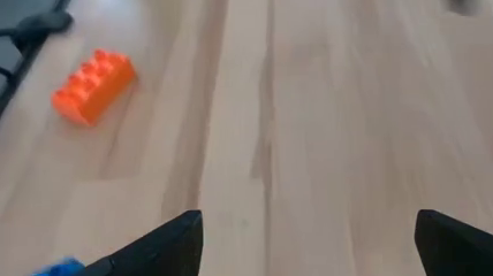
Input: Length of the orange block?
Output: 6.6 centimeters.
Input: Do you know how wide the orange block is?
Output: 3.6 centimeters.
